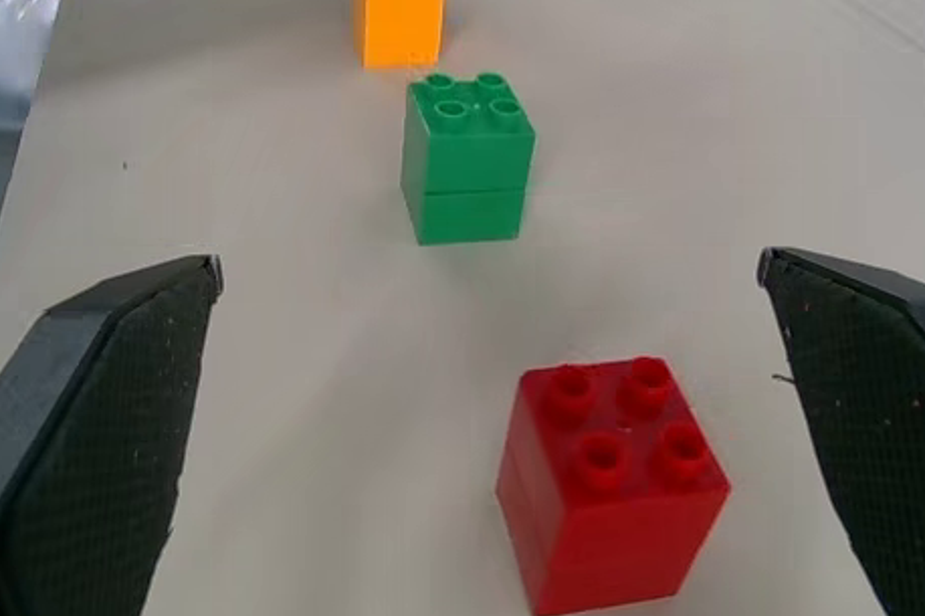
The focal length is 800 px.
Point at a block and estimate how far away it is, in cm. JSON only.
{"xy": [612, 481], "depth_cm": 13.4}
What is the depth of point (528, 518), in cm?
15.4
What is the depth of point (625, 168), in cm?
28.1
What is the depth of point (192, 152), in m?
0.266
